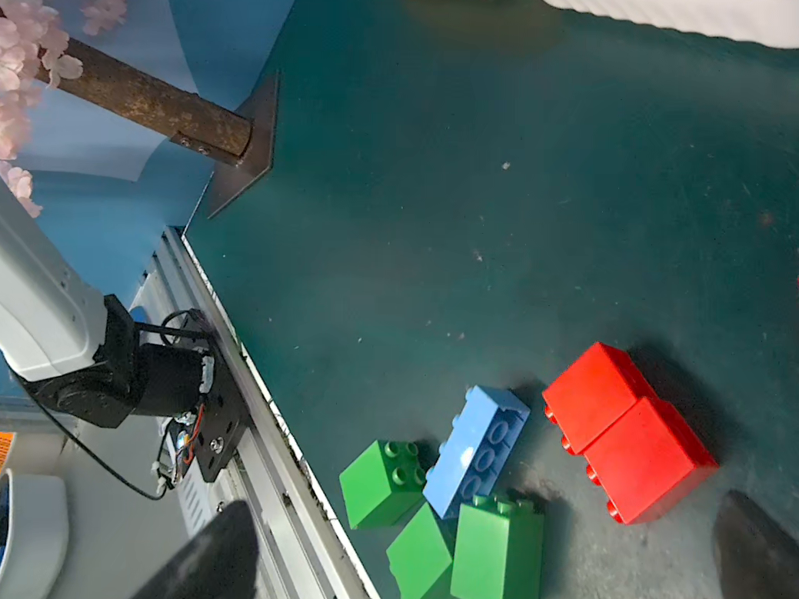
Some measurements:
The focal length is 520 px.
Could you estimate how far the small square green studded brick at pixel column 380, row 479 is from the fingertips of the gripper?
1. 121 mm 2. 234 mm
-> 2. 234 mm
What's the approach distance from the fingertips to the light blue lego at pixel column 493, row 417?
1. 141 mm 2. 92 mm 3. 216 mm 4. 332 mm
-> 1. 141 mm
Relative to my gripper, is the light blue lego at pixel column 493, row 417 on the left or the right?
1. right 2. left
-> 1. right
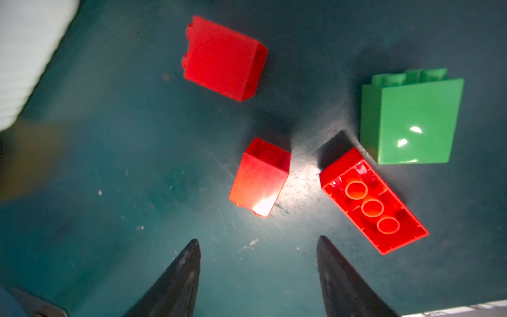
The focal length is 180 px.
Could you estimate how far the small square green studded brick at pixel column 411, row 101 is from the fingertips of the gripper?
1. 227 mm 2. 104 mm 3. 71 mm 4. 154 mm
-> 2. 104 mm
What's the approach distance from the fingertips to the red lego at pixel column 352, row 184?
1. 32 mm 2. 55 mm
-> 1. 32 mm
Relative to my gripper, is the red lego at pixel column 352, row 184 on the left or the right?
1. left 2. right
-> 2. right
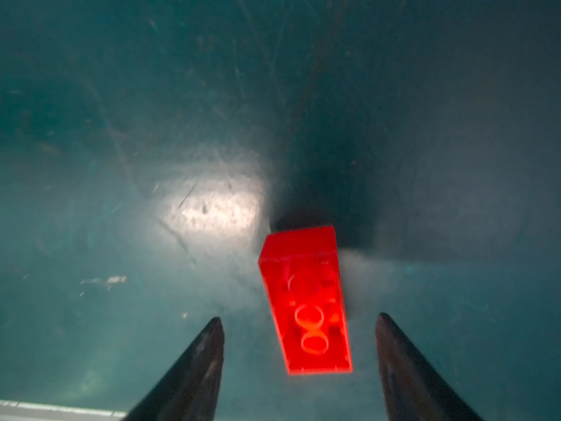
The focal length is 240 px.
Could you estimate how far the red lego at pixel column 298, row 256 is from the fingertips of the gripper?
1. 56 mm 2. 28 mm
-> 2. 28 mm
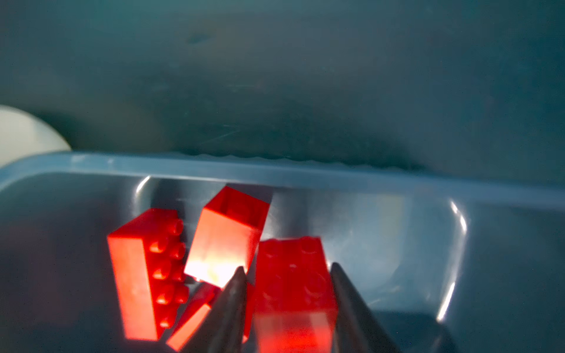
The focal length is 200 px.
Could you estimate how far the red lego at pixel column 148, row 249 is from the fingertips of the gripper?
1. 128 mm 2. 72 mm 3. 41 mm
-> 2. 72 mm
